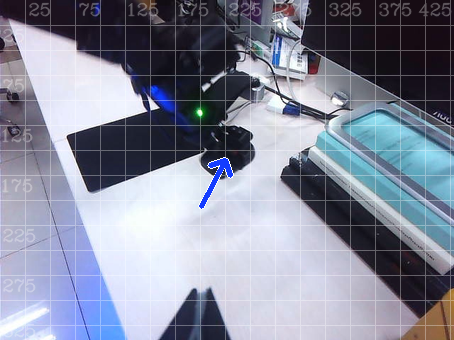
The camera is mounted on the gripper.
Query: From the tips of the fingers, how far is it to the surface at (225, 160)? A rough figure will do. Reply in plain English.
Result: Close to 0.35 m.
